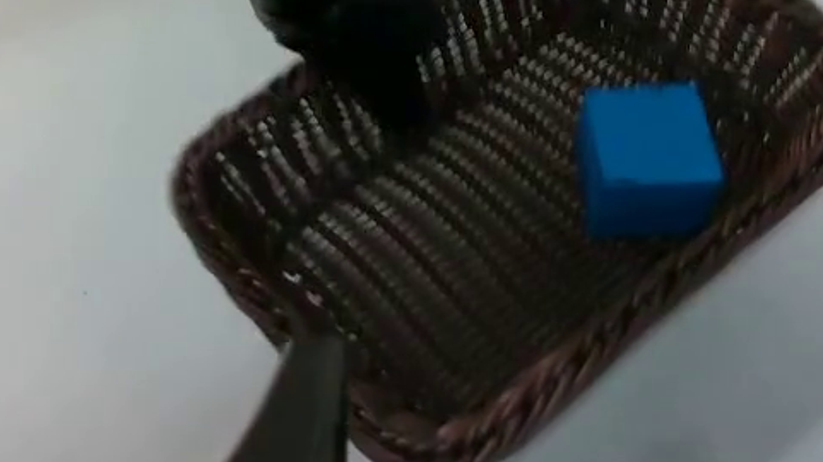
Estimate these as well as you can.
To pick up the blue block, how wide is it across, in m? Round it. Answer in JSON. -> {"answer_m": 0.06}
Between the basket near column 271, row 276 and the blue block near column 647, row 159, how far is it, in m? Round it. Answer in JSON. -> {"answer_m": 0.18}
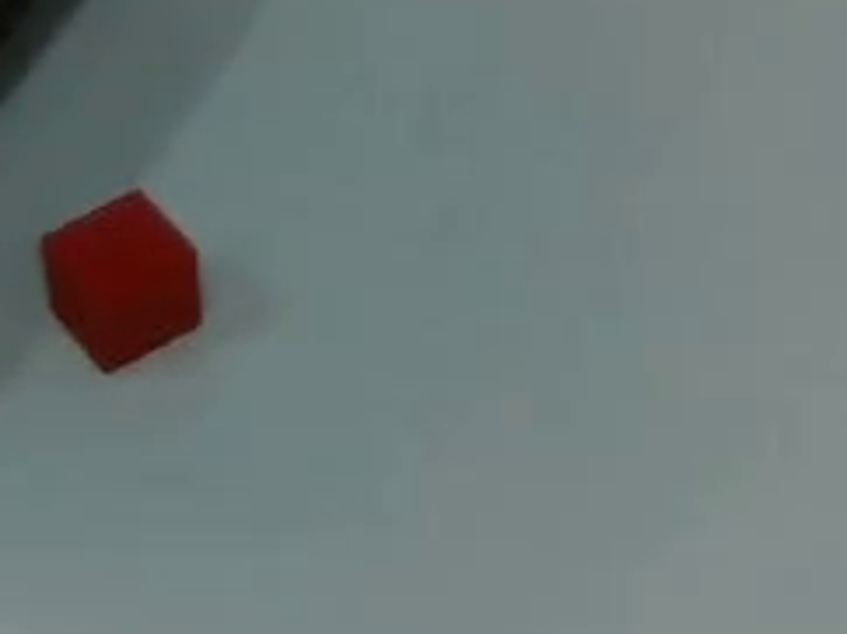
To pick up the red block, how wide is it across, in m? Round it. Answer in JSON. -> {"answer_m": 0.04}
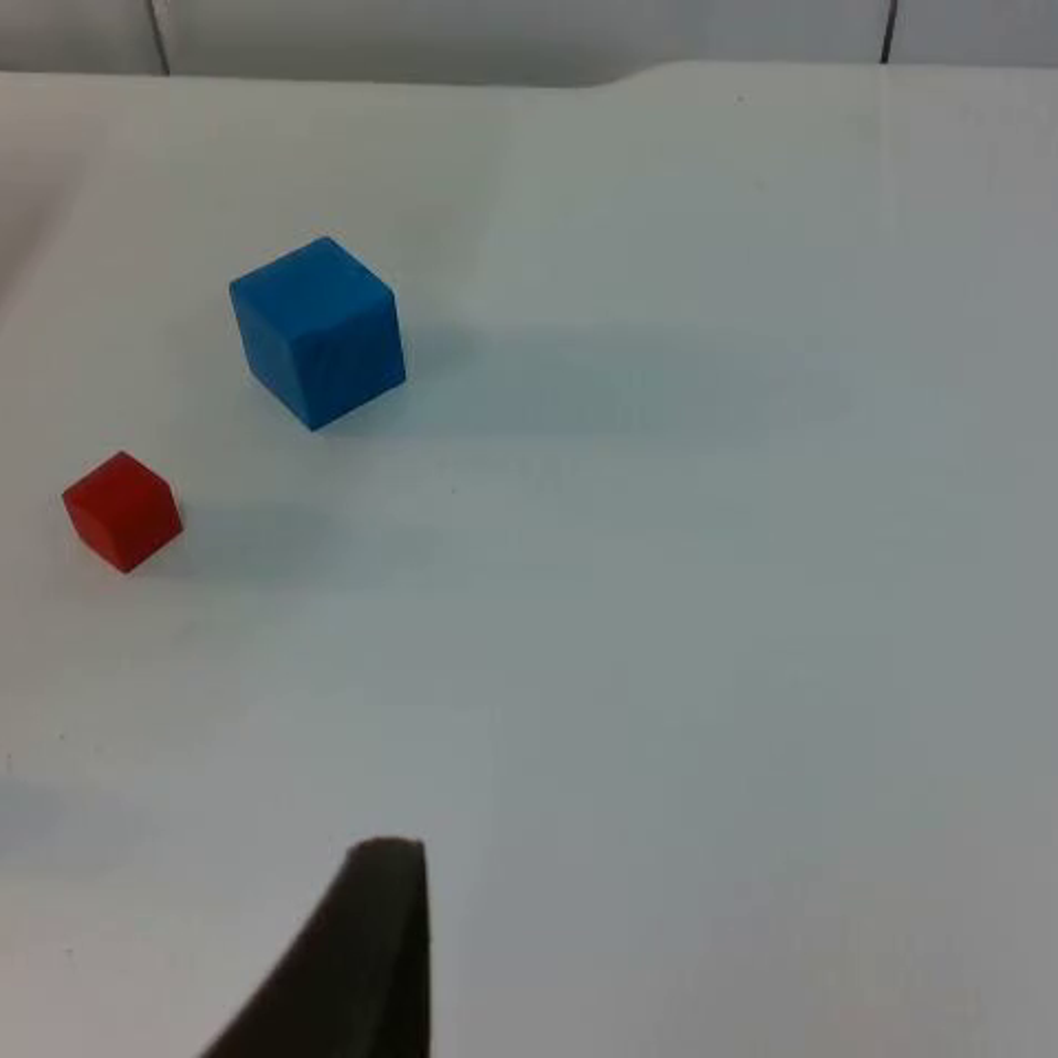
To pick up the small red cube, how wide is it across, in m? Round it. Answer in JSON. -> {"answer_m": 0.04}
